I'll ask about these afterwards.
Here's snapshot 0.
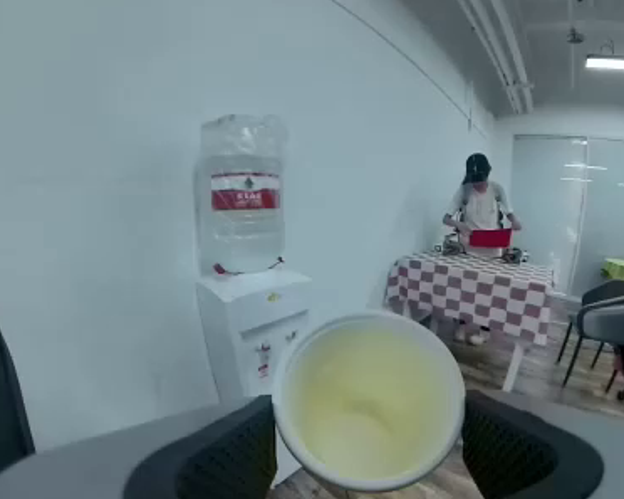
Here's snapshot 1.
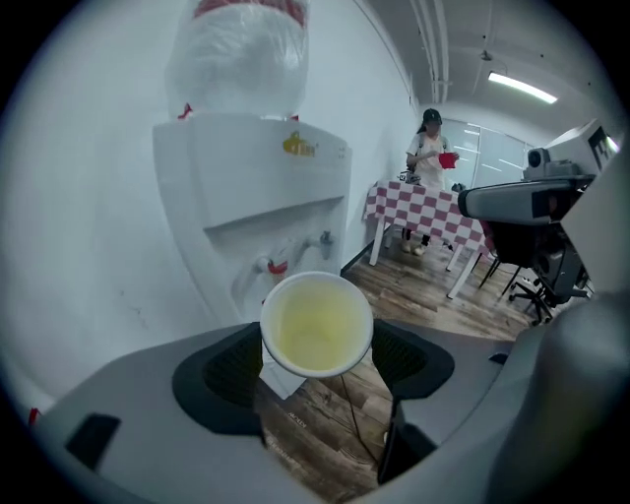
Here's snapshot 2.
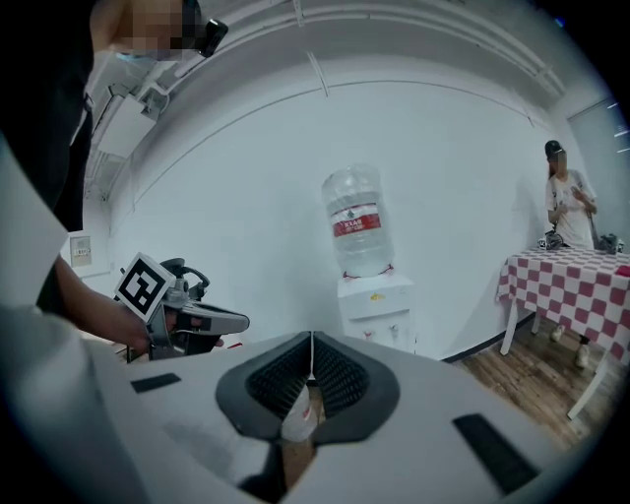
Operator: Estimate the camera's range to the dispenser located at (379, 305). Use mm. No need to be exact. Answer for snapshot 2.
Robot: Approximately 499 millimeters
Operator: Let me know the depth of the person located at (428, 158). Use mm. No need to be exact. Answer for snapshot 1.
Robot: Approximately 1046 millimeters
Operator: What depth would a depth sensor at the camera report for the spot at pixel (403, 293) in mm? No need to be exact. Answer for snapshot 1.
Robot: Approximately 1005 millimeters
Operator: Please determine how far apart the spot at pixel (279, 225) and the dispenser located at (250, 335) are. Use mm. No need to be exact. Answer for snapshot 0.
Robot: Approximately 329 millimeters
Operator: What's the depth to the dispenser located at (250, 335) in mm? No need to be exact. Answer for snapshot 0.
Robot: Approximately 697 millimeters
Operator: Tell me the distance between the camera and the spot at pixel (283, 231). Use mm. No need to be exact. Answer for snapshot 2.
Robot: Approximately 826 millimeters
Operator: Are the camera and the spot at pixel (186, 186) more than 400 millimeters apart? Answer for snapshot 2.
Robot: Yes
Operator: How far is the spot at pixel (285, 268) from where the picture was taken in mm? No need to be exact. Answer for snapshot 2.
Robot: Approximately 847 millimeters
